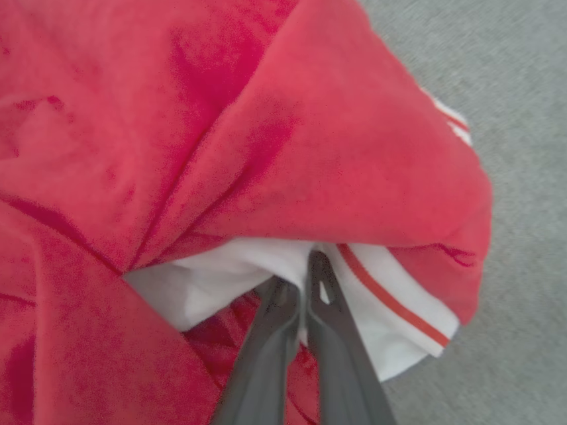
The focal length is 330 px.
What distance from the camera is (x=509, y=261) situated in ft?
0.417

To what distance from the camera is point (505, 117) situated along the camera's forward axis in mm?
139

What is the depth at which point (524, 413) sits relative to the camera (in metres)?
0.120

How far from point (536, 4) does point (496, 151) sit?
0.089 metres

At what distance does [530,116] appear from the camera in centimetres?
14.0

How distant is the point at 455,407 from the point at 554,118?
0.434ft

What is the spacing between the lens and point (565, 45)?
151 mm

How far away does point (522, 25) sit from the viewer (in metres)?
0.150

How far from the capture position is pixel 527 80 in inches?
5.67

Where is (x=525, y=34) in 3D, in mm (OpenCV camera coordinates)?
(118, -87, 149)

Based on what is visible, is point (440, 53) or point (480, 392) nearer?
point (480, 392)

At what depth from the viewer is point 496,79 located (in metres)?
0.142

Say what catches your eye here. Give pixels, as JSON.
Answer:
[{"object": "garment", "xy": [136, 100]}]

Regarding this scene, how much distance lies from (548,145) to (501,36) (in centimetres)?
5.7

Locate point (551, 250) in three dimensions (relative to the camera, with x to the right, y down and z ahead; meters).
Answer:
(0.111, 0.016, 0.130)

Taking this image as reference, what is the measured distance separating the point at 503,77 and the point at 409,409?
0.147 metres
